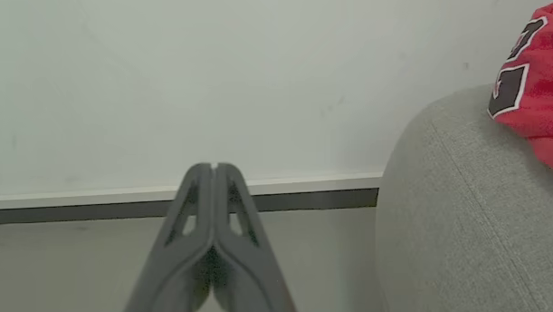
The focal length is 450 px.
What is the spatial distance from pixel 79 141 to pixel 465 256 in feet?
2.158

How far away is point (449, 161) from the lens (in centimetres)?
38.6

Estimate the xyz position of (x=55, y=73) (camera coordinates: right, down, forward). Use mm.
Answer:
(-362, -135, 686)

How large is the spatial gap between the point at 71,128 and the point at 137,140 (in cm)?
11.9

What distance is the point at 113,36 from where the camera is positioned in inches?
25.71

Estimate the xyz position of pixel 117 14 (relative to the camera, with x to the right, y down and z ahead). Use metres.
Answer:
(-0.237, -0.212, 0.634)

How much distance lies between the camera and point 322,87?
27.67 inches

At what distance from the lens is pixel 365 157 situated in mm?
775

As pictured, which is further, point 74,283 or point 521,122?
point 74,283

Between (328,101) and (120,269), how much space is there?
451 mm

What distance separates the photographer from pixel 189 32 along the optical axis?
652 mm

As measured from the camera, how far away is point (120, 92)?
2.316 feet

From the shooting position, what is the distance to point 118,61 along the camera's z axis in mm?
675

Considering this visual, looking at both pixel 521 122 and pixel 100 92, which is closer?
pixel 521 122

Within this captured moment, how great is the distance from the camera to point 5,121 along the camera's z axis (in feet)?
2.410

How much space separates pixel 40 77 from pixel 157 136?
0.708ft

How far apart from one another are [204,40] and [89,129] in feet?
0.877

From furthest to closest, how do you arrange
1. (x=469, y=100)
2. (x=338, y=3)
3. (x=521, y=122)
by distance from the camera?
(x=338, y=3) → (x=469, y=100) → (x=521, y=122)

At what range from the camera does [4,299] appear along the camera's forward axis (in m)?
0.705

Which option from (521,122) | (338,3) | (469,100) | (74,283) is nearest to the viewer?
(521,122)

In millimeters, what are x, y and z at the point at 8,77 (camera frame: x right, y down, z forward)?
(-448, -132, 689)

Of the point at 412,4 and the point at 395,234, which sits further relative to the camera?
the point at 412,4

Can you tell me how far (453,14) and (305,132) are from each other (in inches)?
10.76
